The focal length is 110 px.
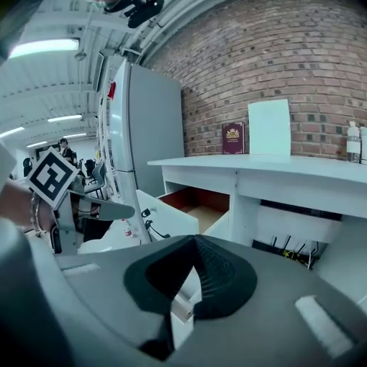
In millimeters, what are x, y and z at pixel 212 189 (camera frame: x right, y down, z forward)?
(78, 17, 291)

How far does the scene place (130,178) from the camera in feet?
2.299

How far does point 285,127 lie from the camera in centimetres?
38.6

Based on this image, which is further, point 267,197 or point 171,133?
point 171,133

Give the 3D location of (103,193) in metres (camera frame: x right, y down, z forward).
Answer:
(-1.683, 0.208, 2.061)

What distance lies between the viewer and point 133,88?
0.576m

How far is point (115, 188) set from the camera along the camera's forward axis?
1097 millimetres

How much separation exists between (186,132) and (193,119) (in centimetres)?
14.9

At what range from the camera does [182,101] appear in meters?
0.930

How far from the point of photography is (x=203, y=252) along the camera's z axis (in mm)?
87

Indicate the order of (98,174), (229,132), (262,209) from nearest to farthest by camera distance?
(262,209), (229,132), (98,174)

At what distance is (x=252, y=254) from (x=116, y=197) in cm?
132.9

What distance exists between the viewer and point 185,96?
34.96 inches

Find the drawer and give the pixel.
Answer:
(195, 202)

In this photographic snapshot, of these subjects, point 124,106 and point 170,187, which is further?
point 124,106

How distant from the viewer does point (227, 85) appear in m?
0.585

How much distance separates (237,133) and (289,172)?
573 mm

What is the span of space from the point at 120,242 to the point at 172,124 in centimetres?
119.8
